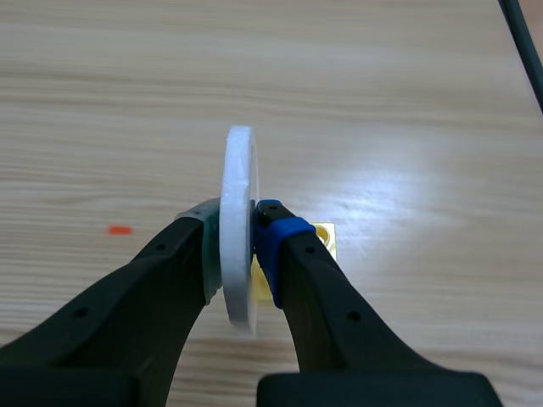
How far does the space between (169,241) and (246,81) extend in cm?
21.1

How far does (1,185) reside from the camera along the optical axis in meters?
0.219

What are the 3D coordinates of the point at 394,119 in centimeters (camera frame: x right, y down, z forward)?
(9.5, -6.6, 26.5)

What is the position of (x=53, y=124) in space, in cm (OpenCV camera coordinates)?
(-16.5, -5.8, 24.2)

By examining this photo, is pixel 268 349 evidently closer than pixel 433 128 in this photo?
Yes

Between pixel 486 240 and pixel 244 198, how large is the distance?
20.2 cm

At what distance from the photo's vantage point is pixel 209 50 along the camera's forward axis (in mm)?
284

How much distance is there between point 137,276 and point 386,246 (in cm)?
18.0

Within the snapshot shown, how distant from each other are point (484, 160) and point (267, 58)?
0.195m

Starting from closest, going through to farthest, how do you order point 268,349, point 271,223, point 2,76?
point 271,223
point 268,349
point 2,76

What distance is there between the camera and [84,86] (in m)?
0.259

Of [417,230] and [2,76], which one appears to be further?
[2,76]

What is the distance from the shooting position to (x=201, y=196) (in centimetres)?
22.6

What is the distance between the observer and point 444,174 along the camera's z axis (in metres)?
0.246

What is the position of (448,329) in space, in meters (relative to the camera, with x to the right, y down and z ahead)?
(0.104, 0.078, 0.200)

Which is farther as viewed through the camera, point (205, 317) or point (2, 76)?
point (2, 76)

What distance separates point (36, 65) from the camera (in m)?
0.265

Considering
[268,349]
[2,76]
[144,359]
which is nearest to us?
[144,359]

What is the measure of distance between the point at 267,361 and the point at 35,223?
0.556 feet

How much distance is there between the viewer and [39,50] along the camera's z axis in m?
0.271

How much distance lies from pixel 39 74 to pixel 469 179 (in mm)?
344

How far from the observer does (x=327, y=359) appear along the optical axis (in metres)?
0.063

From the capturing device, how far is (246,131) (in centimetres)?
10.7
